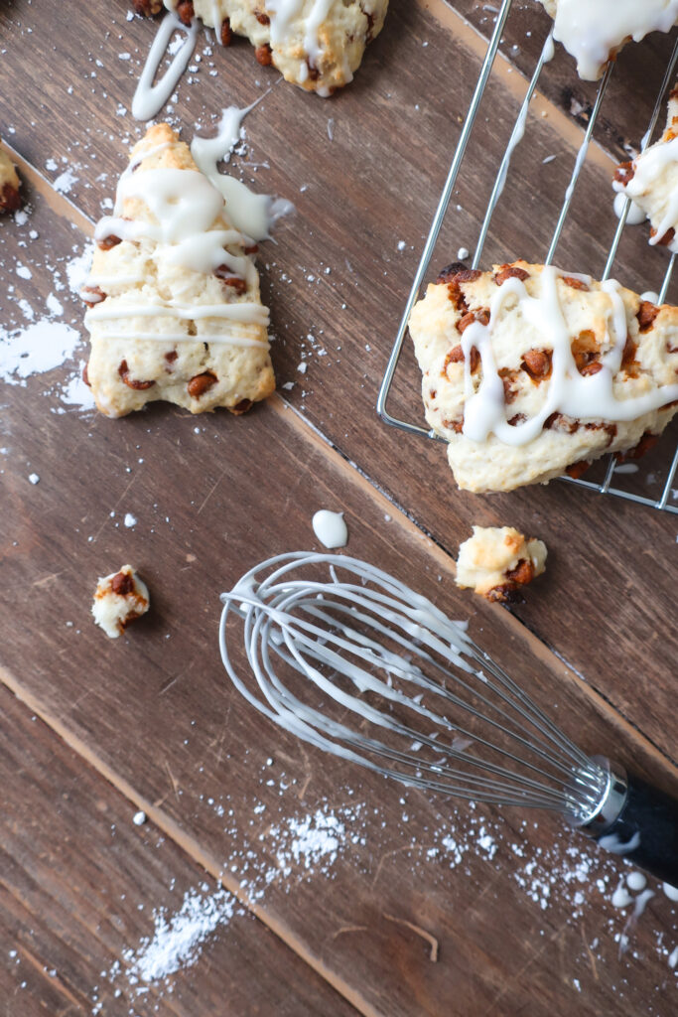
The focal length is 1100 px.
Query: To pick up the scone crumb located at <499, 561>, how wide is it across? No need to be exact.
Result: about 3 cm
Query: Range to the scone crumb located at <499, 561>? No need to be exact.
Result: about 34 cm
